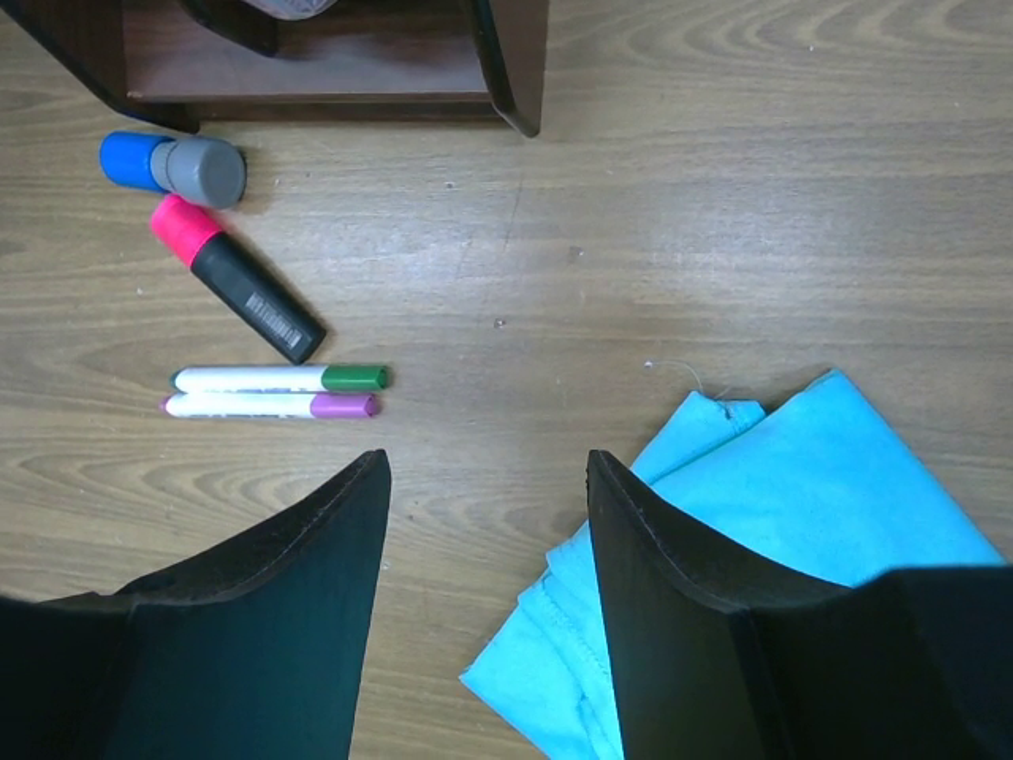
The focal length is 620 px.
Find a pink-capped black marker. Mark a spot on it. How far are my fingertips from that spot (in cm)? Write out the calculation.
Where the fingertips would meet: pixel (485, 465), depth ≈ 14.9 cm
Pink-capped black marker: pixel (223, 265), depth ≈ 30.5 cm
Ahead = object depth − fingertip depth = 30.5 − 14.9 = 15.6 cm
Right of the fingertips ≈ -13.5 cm
Down from the fingertips ≈ -7.8 cm
Straight-line distance = √(ahead² + right² + down²) = √(15.6² + (-13.5)² + (-7.8)²) = 22.1 cm
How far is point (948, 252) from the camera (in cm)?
24.3
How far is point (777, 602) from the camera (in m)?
0.061
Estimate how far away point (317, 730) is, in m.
0.095
